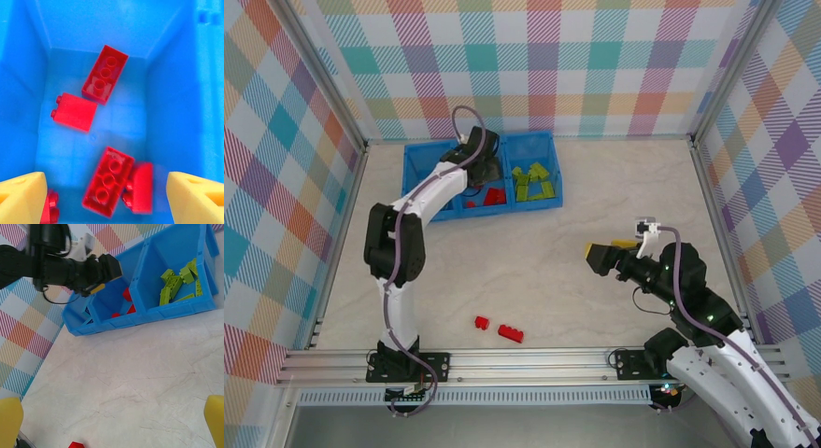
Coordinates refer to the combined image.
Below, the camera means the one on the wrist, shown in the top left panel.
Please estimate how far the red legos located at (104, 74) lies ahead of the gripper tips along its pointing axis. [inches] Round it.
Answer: 6in
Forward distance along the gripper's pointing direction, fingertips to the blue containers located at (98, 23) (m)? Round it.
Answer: 0.13m
